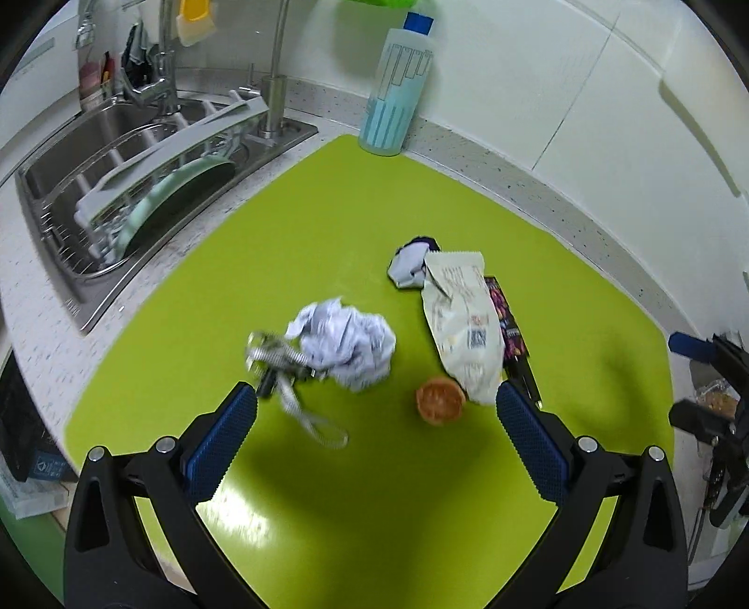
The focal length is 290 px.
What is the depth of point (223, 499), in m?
0.129
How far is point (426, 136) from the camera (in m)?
0.364
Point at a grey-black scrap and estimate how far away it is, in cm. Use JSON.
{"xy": [412, 263], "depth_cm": 22.0}
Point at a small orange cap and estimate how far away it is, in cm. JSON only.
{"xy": [440, 401], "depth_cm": 18.8}
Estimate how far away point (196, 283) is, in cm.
20.1
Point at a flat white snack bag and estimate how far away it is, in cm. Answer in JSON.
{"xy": [463, 323], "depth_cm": 19.7}
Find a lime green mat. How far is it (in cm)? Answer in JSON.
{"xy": [327, 225], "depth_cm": 26.5}
